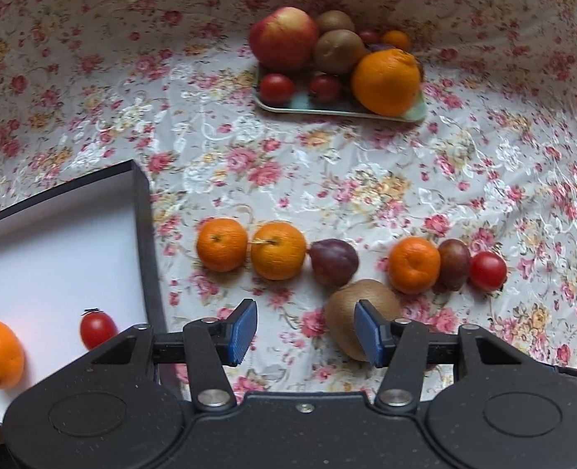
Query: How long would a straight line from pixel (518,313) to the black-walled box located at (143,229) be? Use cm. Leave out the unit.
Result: 32.9
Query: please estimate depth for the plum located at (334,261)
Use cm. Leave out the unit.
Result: 21.0
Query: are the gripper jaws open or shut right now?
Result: The gripper jaws are open.
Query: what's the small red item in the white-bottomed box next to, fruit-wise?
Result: an orange-coloured fruit
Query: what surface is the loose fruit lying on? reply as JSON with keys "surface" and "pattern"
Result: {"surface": "cloth", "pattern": "floral"}
